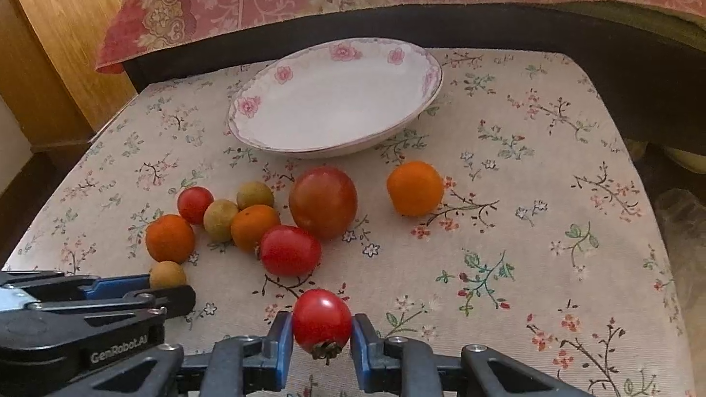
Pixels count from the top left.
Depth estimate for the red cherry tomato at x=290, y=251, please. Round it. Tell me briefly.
Looks like 8 inches.
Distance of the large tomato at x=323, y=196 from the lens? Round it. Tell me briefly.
Roughly 8 inches from the viewpoint.
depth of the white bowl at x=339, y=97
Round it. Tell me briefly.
Depth: 12 inches.
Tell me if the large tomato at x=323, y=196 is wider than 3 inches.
No.
